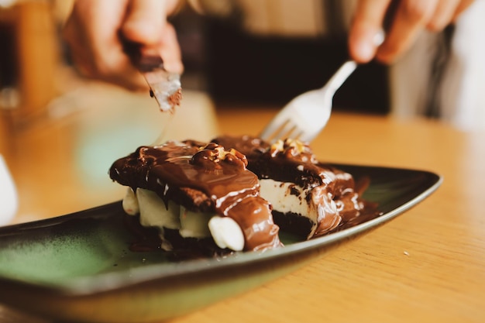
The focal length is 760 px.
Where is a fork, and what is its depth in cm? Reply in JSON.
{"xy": [307, 111], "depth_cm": 53.9}
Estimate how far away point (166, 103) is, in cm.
43.8
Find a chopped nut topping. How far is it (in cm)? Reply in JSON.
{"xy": [219, 155], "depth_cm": 39.6}
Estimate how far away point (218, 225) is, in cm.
36.8
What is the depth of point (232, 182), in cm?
37.7
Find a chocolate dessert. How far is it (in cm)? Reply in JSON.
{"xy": [197, 196], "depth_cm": 36.7}
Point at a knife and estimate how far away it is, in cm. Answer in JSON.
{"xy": [156, 77], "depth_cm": 45.5}
